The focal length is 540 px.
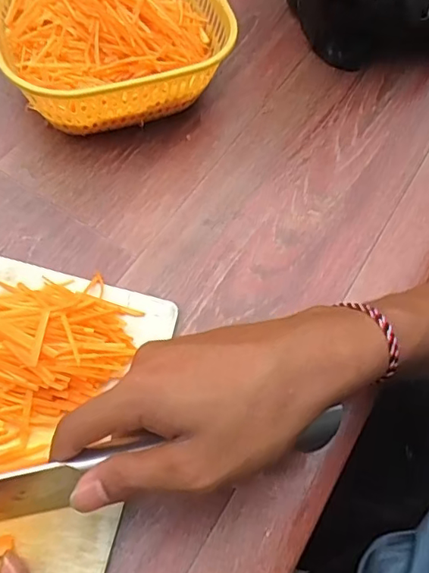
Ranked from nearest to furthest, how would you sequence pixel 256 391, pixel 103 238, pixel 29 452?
pixel 256 391
pixel 29 452
pixel 103 238

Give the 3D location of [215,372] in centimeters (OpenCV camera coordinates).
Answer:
(0.0, 3.6, 23.5)

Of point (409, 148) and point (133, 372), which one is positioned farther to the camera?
point (409, 148)

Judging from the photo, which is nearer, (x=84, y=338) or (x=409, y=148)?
(x=84, y=338)

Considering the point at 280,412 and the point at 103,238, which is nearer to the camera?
the point at 280,412

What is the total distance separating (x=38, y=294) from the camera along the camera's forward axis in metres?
0.321

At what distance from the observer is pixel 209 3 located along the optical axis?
0.393m

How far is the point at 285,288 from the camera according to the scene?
0.361 m

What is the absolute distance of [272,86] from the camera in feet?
1.444

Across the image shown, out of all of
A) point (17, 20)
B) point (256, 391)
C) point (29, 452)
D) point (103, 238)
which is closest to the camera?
point (256, 391)

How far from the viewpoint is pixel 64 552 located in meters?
0.277

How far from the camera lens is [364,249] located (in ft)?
1.251

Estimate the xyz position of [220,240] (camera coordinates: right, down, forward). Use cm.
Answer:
(0.4, -3.3, 37.3)

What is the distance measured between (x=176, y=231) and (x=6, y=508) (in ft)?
0.640

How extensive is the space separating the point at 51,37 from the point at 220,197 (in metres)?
0.171

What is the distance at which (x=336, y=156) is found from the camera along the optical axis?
1.368ft

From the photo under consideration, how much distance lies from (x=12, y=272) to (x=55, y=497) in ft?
0.450

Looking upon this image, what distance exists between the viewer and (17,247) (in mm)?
355

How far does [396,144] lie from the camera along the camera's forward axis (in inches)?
16.78

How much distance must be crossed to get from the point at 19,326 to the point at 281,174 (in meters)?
0.217

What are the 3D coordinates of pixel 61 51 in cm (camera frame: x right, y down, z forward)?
(-11.2, -17.1, 38.0)

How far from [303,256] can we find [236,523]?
0.173m

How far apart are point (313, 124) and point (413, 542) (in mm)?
322
